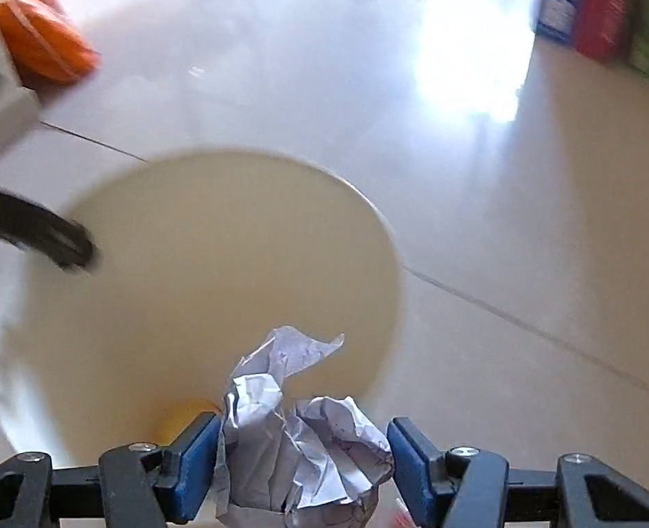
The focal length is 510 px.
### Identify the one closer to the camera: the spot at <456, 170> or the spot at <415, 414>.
It's the spot at <415, 414>.

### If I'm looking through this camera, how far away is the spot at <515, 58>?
Maybe 0.968 metres.

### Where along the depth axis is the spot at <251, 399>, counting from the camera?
That's 0.120 metres.

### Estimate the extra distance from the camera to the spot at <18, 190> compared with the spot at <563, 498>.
The gap is 0.651 metres.

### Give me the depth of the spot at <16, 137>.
Depth: 0.818 metres.

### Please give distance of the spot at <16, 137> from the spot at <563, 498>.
Approximately 1.010 metres.

